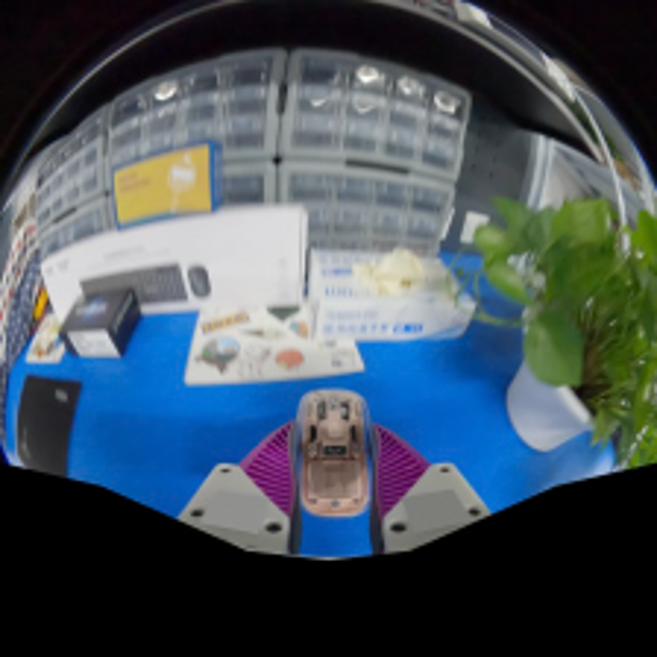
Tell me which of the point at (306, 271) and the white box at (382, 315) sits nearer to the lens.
white box at (382, 315)
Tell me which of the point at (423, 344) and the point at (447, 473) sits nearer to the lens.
point at (447, 473)
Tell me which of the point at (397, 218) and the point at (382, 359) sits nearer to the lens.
point at (382, 359)
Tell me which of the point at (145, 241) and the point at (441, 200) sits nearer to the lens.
point at (145, 241)
